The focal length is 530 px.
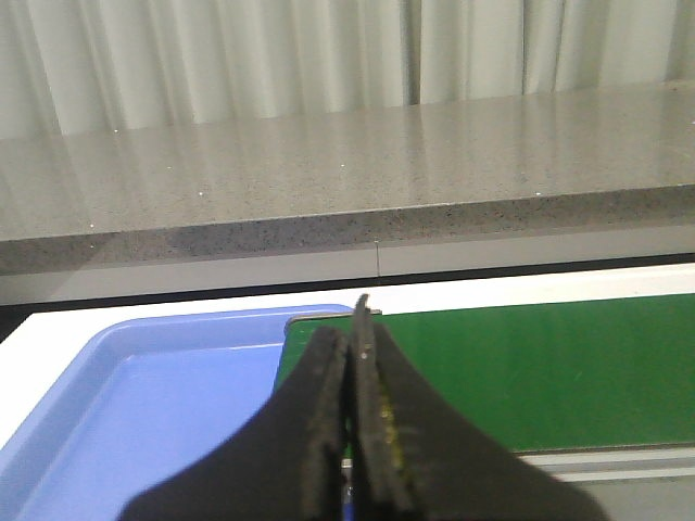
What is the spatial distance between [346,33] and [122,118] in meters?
0.514

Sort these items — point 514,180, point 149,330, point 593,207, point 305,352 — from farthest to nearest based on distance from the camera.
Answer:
1. point 514,180
2. point 593,207
3. point 149,330
4. point 305,352

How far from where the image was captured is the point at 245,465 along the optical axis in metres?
0.067

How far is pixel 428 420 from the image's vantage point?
76 millimetres

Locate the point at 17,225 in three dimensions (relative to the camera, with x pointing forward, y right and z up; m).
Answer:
(0.640, -0.394, 0.013)

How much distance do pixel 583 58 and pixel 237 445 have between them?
121.3 cm

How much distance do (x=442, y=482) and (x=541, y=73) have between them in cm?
117.4

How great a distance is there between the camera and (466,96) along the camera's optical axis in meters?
1.139

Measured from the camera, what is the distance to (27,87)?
3.768ft

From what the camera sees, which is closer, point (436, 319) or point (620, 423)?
point (620, 423)

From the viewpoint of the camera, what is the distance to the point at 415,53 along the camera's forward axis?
113.6cm

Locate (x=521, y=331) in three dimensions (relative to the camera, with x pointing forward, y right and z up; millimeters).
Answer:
(395, 128, -70)

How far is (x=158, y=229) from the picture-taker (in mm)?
591

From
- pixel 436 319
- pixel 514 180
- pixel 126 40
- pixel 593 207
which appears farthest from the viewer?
pixel 126 40

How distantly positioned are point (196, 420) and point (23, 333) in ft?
0.916

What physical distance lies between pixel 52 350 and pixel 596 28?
111.4 centimetres

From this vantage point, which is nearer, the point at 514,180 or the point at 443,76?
the point at 514,180

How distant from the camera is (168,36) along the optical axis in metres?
1.094

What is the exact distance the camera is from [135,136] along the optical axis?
1095 mm

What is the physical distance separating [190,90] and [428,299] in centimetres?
77.1

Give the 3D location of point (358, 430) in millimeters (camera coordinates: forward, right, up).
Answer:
(84, 2, -30)

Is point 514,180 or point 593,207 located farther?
point 514,180

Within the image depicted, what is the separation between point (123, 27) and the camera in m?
1.071
